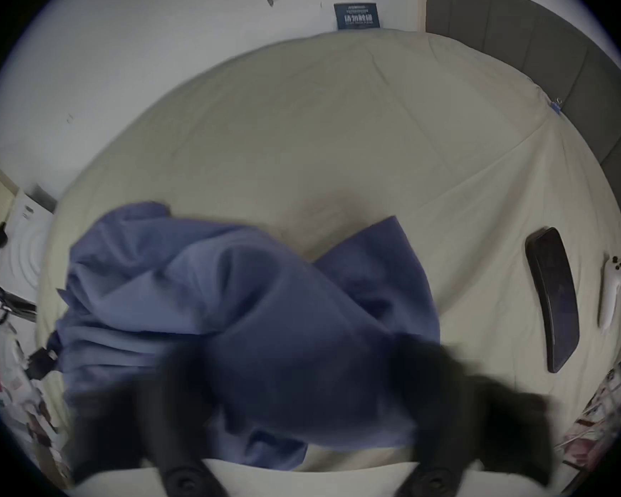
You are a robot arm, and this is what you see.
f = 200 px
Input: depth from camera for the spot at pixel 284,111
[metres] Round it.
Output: ~0.22m
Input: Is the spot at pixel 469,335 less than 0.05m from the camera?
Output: No
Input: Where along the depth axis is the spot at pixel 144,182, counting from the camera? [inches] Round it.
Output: ~9in
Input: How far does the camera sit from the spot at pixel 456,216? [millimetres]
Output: ~139mm
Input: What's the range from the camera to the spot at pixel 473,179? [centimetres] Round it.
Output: ~15cm
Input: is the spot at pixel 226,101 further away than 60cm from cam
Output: No
